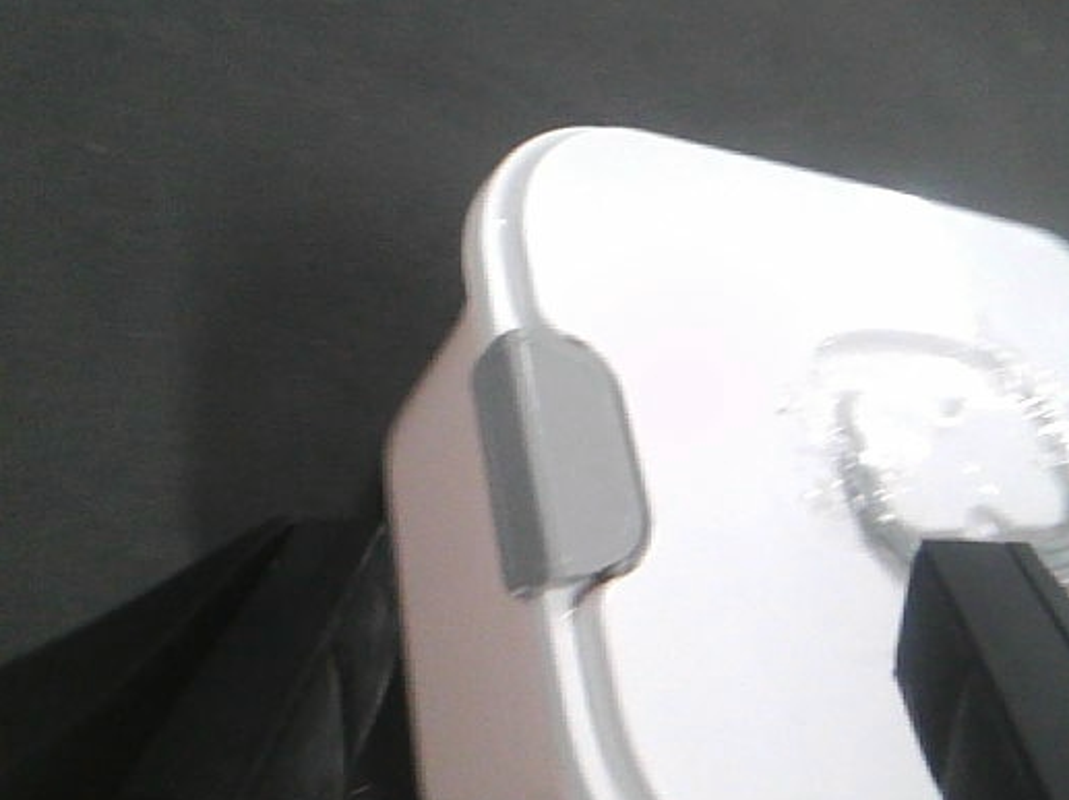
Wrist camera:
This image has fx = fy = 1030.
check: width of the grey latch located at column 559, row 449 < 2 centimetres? no
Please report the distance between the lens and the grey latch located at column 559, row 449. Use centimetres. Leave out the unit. 24.6
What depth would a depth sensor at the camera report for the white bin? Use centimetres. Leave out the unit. 31.5
